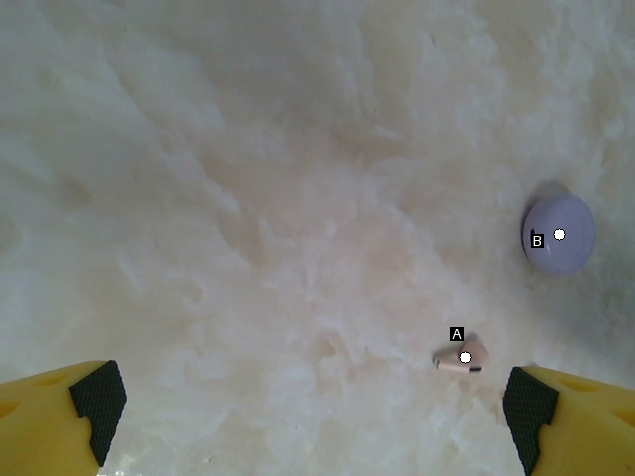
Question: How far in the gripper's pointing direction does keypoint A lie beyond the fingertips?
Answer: 9.6 cm

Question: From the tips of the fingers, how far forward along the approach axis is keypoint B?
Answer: 13.6 cm

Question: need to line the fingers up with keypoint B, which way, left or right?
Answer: Right

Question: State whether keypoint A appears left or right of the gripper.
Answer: Right

